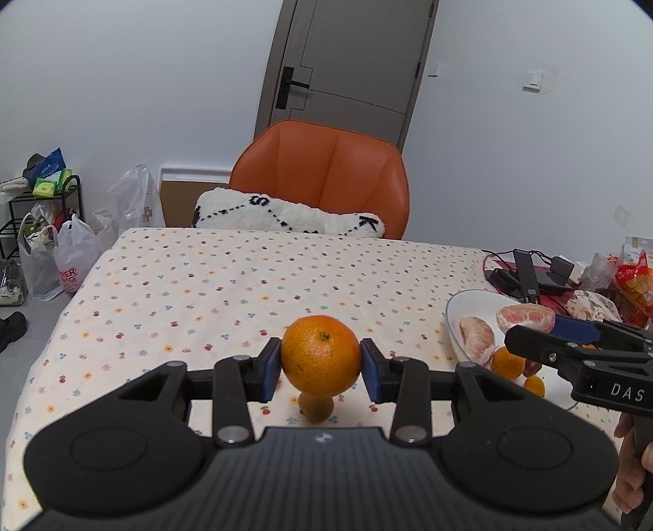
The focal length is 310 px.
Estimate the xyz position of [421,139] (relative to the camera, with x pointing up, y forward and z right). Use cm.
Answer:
(75.7, 154.3, 55.7)

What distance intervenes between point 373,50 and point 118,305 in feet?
5.681

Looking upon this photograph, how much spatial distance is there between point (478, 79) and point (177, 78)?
1.470 m

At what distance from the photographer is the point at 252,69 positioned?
1.261 meters

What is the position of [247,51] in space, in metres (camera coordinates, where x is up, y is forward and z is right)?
(1.115, 1.197, -0.383)

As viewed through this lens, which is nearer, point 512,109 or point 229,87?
point 512,109

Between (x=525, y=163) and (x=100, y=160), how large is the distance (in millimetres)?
2026

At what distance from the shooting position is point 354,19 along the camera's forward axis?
1.205 m

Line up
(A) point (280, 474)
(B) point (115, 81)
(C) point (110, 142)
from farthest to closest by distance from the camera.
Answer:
(C) point (110, 142)
(B) point (115, 81)
(A) point (280, 474)

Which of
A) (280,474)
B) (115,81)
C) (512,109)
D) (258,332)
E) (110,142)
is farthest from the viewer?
(110,142)

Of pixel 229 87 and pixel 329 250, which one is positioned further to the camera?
pixel 229 87

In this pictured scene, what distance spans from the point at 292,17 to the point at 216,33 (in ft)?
1.287

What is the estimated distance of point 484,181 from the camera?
1144 mm

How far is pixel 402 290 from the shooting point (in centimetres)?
40.6

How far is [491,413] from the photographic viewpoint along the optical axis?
0.198ft

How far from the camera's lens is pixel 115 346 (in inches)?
8.57

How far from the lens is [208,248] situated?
396 millimetres

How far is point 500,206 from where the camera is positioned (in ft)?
3.501

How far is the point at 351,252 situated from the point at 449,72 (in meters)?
1.433

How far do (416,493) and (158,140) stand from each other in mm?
1706

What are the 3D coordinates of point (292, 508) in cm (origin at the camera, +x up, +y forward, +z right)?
(-3.9, 3.9, -0.5)

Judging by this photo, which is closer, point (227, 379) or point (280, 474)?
point (280, 474)

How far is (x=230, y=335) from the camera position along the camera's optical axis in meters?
0.271
